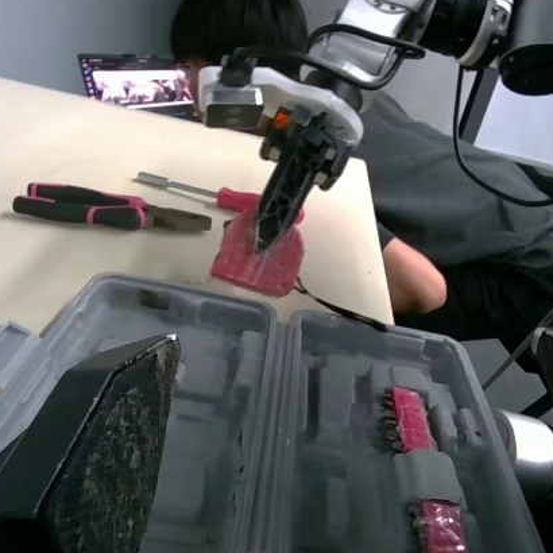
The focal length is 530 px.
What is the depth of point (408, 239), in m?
0.866
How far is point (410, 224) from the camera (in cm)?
85.5
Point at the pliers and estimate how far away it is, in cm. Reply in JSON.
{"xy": [55, 201], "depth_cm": 42.6}
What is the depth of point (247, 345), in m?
0.304
